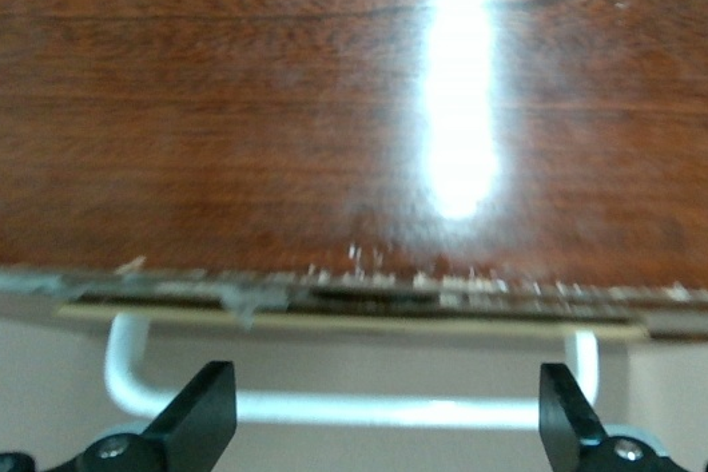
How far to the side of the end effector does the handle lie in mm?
79 mm to the left, approximately.
